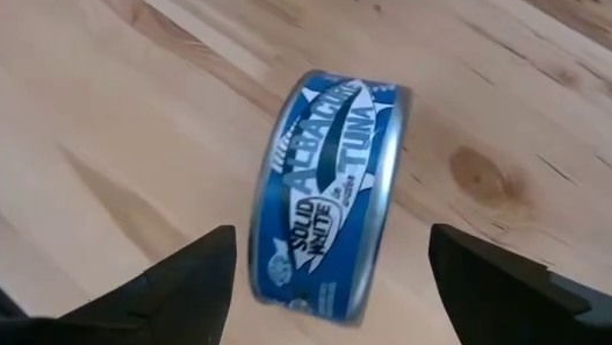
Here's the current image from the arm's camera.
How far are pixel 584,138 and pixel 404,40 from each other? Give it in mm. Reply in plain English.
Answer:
Pixel 404,40 lies at a distance from pixel 584,138 of about 81mm.
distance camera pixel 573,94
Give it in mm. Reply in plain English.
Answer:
Pixel 573,94 has a depth from the camera of 147mm.
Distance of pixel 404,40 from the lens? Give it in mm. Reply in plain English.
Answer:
The depth of pixel 404,40 is 163mm.
